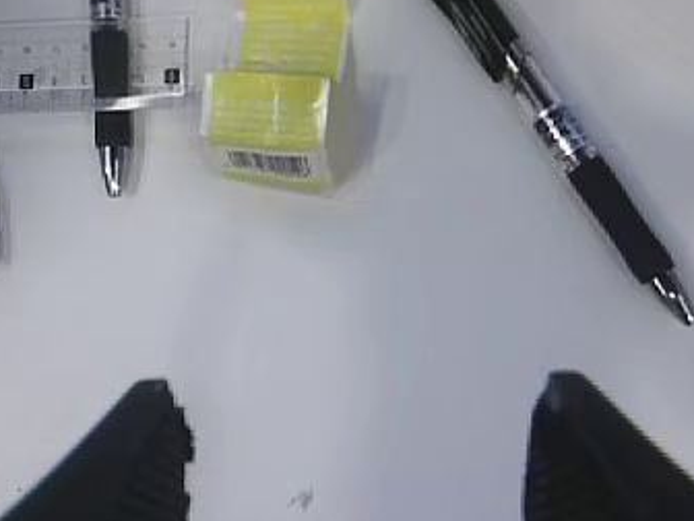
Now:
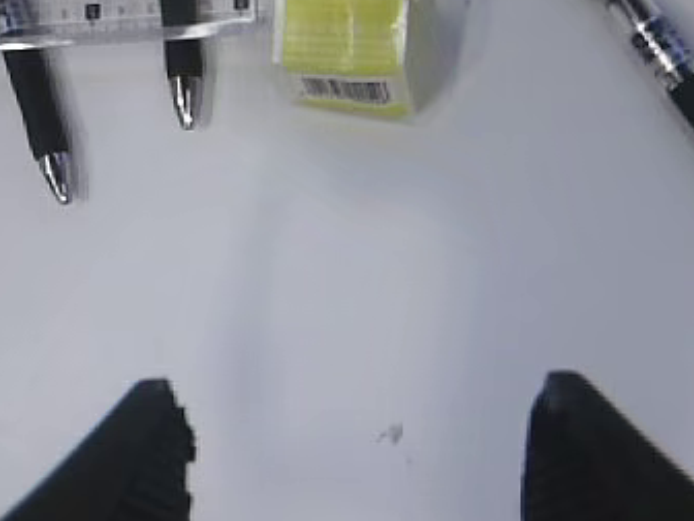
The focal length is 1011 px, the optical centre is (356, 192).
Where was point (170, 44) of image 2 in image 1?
[101, 115]
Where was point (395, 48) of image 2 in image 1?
[317, 126]
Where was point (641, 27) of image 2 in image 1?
[543, 114]
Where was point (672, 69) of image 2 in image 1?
[570, 153]
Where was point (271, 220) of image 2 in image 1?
[193, 286]
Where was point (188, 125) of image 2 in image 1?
[115, 193]
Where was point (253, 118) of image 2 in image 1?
[178, 188]
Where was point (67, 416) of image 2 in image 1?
out of view
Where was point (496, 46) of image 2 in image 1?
[412, 127]
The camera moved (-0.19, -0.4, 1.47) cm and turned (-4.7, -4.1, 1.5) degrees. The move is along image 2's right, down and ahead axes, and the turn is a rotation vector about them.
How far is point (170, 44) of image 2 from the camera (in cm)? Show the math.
Same point in image 1: (101, 115)
Lens distortion: small
Without the rotation = (101, 115) rotated by (4.7, 4.1, -1.5) degrees = (172, 38)
Disparity in y = 38 - 44 = -6 px, too small to triangulate
Estimated depth ≈ 31.4 cm
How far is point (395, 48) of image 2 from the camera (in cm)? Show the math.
Same point in image 1: (317, 126)
Lens distortion: small
Without the rotation = (317, 126) rotated by (4.7, 4.1, -1.5) degrees = (387, 42)
Disparity in x = 387 - 395 = -8 px, too small to triangulate
Estimated depth ≈ 27.9 cm
